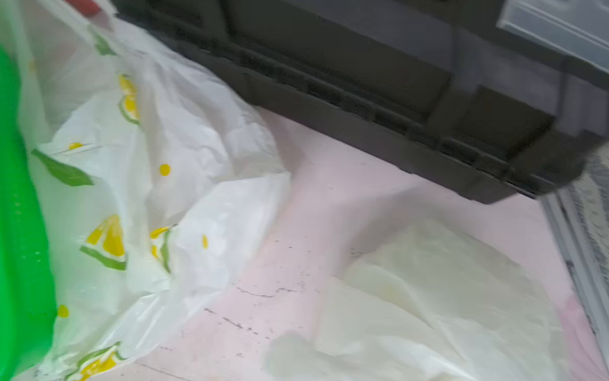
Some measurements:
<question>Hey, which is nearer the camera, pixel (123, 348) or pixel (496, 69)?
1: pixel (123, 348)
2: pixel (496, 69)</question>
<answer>2</answer>
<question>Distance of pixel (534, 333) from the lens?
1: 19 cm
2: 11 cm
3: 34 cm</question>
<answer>1</answer>
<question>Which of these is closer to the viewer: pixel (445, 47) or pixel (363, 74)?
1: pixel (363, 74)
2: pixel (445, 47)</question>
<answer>2</answer>
